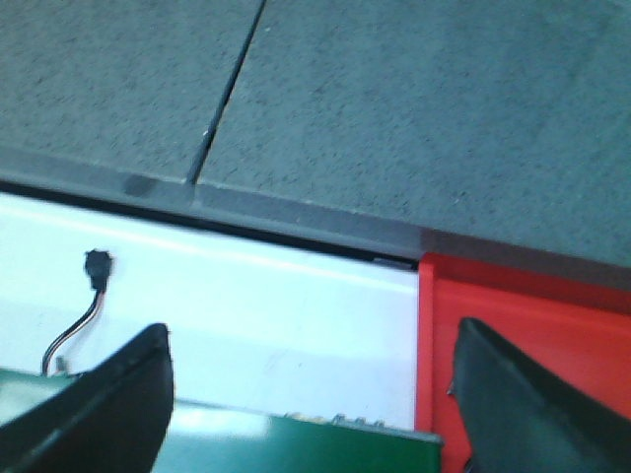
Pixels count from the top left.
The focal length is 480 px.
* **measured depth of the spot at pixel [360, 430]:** 34 centimeters
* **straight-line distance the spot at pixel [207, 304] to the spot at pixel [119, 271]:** 9 centimeters
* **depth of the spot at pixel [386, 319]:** 46 centimeters
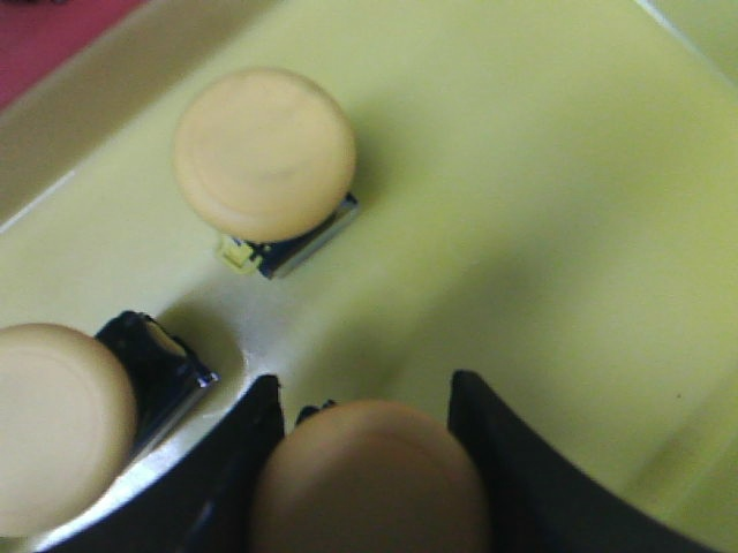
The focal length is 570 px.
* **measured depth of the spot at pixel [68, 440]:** 11 centimeters
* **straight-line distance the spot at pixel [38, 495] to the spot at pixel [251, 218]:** 6 centimeters
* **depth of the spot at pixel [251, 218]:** 12 centimeters
